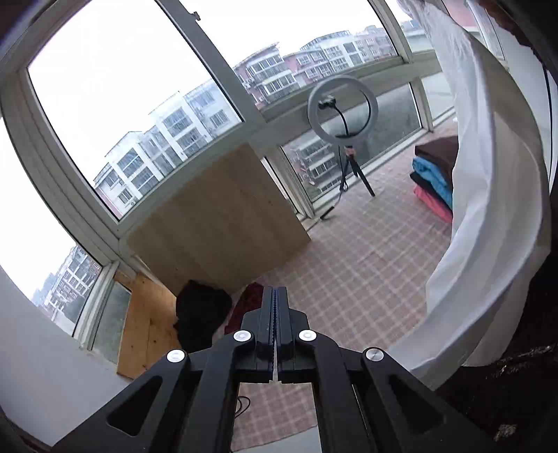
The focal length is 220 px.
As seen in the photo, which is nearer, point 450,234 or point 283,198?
point 450,234

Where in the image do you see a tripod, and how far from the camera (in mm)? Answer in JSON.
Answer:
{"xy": [343, 104], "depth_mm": 663}

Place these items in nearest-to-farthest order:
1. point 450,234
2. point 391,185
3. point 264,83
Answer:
point 450,234, point 264,83, point 391,185

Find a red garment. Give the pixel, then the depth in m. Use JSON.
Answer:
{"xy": [249, 299], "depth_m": 0.624}

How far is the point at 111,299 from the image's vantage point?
0.547 metres

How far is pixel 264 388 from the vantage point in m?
0.426

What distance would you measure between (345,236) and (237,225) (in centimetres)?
35.9

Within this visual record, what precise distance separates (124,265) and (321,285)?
0.707m

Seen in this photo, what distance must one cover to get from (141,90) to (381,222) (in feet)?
3.005

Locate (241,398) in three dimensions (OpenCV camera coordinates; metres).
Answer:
(-0.087, 0.420, 0.423)

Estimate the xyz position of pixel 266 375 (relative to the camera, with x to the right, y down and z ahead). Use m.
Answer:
(-0.003, 0.050, 0.064)

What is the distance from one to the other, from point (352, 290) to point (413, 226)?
0.931ft

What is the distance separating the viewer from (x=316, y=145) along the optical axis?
0.791m

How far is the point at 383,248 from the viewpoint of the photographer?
0.572 metres

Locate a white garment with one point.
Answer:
(488, 208)

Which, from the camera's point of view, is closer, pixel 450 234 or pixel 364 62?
pixel 450 234

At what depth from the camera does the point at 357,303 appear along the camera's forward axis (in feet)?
1.621

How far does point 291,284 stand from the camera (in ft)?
2.144

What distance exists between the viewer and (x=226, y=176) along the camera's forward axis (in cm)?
63.9

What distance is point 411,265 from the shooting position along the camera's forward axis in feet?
1.587

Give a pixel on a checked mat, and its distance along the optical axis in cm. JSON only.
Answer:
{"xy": [348, 272], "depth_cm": 57.7}

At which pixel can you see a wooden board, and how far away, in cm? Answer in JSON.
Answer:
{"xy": [219, 216], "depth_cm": 67.0}
